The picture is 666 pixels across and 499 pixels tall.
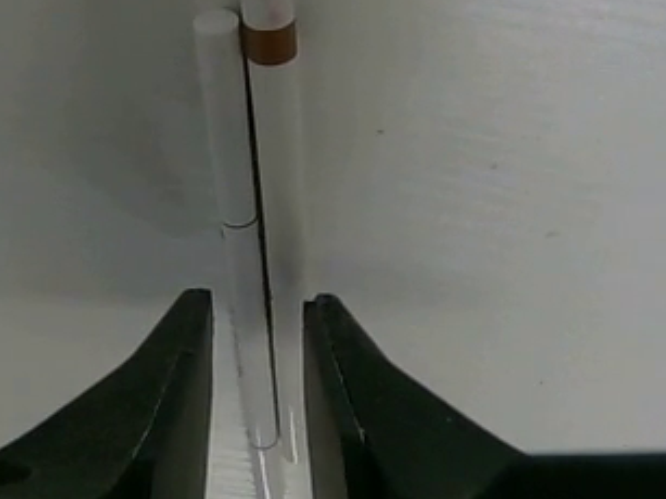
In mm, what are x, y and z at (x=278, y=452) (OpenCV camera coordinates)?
(-13, 49, 210)

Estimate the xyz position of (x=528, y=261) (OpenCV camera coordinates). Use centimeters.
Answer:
(3.6, 0.2, 16.1)

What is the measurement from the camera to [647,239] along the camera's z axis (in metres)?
0.16

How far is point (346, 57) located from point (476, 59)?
0.02m

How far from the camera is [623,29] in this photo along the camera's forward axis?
0.12 metres

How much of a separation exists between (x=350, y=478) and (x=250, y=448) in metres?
0.12

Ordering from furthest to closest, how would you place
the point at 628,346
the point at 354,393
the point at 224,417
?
the point at 224,417, the point at 628,346, the point at 354,393

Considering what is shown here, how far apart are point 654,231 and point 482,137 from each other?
1.55 inches

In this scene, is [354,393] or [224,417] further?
[224,417]

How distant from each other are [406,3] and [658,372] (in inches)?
4.19

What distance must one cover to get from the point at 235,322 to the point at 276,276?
0.058 feet

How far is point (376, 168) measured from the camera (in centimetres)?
14.4

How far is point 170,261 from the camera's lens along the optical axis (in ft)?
0.53

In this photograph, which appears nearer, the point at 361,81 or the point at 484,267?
the point at 361,81

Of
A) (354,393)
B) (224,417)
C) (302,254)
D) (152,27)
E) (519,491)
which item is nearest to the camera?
(519,491)

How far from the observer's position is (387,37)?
0.410ft

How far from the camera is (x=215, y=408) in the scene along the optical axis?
0.20 m

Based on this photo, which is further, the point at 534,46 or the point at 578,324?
the point at 578,324

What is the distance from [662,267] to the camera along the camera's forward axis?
0.533 feet

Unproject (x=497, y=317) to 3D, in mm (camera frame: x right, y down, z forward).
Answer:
(32, 13, 173)

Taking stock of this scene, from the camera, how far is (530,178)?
0.15 metres

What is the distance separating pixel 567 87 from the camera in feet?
0.43
